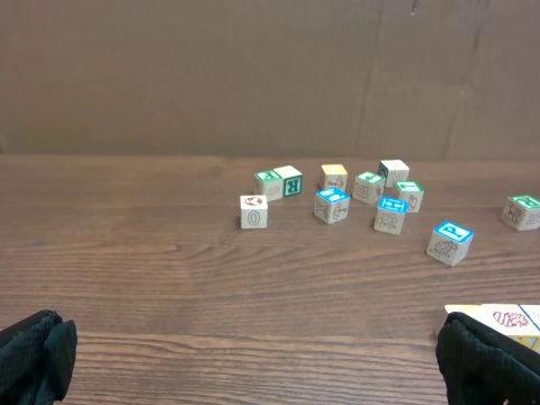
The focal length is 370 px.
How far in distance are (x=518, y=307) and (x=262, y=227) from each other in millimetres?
250

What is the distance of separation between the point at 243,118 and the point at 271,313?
36.5 cm

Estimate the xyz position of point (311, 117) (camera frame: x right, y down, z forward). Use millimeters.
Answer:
(65, -137, 596)

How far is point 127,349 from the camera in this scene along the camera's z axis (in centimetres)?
28.0

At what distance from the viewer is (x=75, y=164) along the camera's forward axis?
1.897 feet

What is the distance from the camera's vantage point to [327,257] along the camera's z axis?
0.394m

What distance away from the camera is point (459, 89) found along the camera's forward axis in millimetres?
575

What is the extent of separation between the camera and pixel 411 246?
0.414 meters

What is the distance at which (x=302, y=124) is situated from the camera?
1.976ft

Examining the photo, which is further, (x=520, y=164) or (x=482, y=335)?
(x=520, y=164)

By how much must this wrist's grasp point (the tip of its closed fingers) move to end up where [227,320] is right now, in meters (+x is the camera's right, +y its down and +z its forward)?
(-0.028, 0.067, 0.217)

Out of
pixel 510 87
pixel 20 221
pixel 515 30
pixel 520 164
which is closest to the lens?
pixel 20 221

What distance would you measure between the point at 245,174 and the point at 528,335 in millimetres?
389

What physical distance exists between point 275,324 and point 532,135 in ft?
1.840

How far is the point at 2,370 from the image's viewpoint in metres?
0.070

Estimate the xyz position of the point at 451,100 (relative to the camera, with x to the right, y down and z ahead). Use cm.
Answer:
(27.9, -15.7, 58.4)

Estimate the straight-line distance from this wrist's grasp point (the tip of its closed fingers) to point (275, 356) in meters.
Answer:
0.208

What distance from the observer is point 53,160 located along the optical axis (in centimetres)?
58.9

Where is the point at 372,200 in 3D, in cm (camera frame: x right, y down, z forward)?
(13.4, -0.2, 49.2)

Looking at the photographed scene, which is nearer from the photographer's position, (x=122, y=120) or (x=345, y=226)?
(x=345, y=226)

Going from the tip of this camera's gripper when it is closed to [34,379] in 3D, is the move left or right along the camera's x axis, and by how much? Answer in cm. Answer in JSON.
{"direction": "left", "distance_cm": 4.8}

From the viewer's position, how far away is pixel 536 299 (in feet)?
1.150

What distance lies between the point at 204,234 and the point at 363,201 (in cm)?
21.9

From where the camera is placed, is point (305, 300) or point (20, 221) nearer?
point (305, 300)

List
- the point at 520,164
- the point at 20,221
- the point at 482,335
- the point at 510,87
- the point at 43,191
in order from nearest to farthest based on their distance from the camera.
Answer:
the point at 482,335 < the point at 20,221 < the point at 43,191 < the point at 510,87 < the point at 520,164

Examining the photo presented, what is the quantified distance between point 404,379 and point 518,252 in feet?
0.764

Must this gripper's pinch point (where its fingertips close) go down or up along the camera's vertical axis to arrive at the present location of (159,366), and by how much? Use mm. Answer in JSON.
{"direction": "down", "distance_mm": 90}
